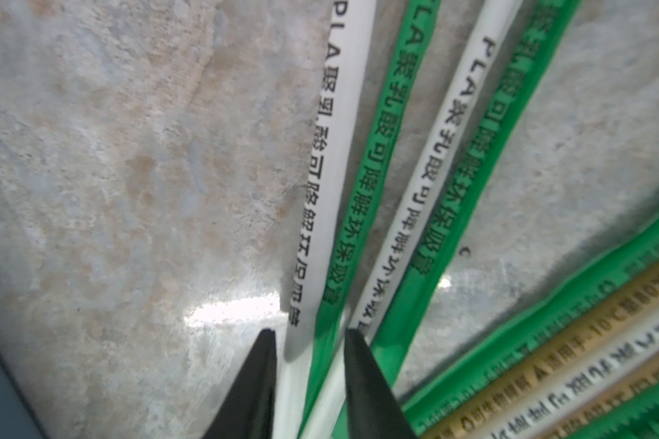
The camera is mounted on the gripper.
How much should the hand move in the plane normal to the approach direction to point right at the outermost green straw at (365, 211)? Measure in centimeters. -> right by 1 and up by 4
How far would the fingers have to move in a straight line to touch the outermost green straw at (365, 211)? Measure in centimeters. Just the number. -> 4
